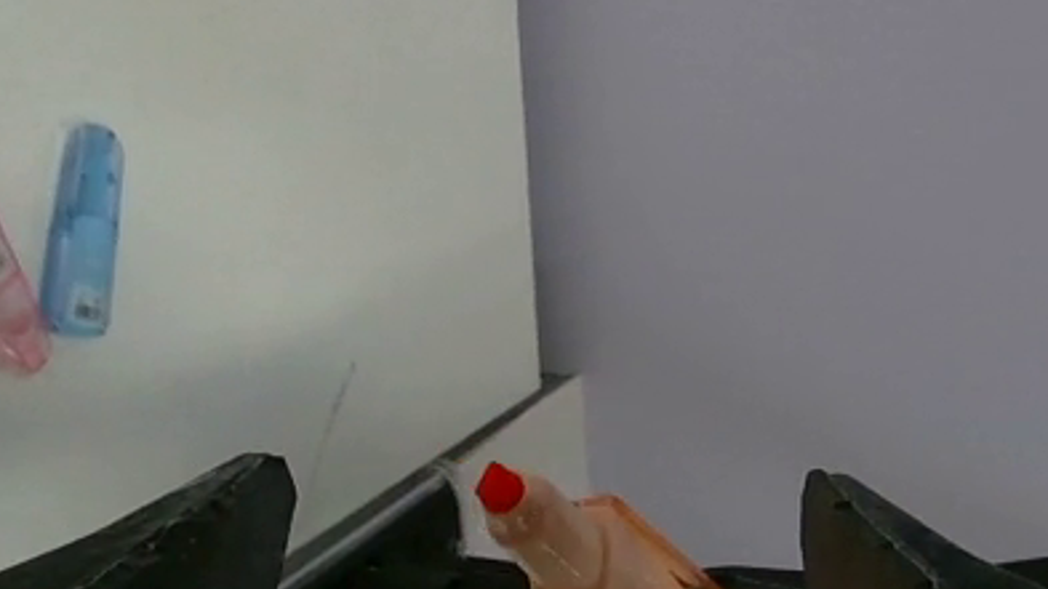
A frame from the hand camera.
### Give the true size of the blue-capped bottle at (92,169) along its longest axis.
About 84 millimeters.

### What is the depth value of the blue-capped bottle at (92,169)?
About 413 millimeters.

